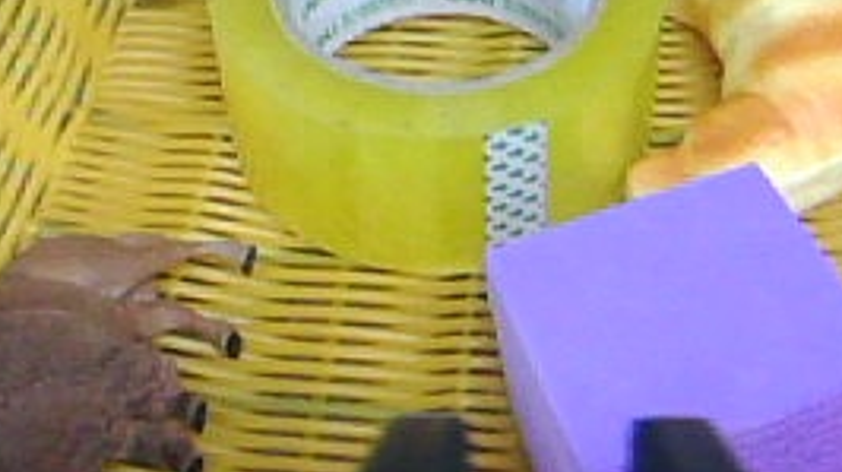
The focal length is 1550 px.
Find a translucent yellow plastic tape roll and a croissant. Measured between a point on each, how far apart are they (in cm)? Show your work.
Translucent yellow plastic tape roll: at (390, 169), depth ≈ 34.2 cm
Croissant: at (792, 7), depth ≈ 37.8 cm
Offset in the image plane ≈ 10.2 cm
Depth offset = 37.8 - 34.2 = 3.6 cm
Straight-line distance = √(offset in the image plane² + depth offset²) = √(10.2² + 3.6²) = 10.8 cm
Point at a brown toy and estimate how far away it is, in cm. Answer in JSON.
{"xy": [39, 388], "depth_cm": 30.3}
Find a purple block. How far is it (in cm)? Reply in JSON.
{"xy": [678, 302], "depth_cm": 28.4}
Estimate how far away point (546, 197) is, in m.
0.35
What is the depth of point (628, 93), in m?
0.35
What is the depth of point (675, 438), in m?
0.10
